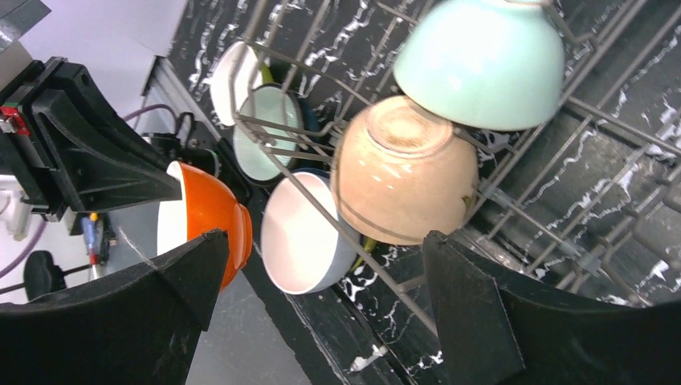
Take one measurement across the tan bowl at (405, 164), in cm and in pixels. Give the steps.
Real size ≈ 10.1 cm
Opposite edges: (340, 143), (469, 207)
Size in the image = √((469 − 340)² + (207 − 143)²) = 144 px
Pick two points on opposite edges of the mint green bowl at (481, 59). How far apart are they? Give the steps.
Real size ≈ 10.7 cm
Opposite edges: (394, 65), (564, 65)
Size in the image = 564 − 394 = 170 px
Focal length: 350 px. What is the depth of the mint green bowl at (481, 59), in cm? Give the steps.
Depth = focal length × real size ÷ size in the image = 350 × 10.7 ÷ 170 = 22.0 cm
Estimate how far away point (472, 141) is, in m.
0.236
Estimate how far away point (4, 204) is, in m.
1.112
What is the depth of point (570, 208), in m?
0.286
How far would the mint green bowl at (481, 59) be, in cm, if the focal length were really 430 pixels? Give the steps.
Depth = focal length × real size ÷ size in the image = 430 × 10.7 ÷ 170 = 27.1 cm
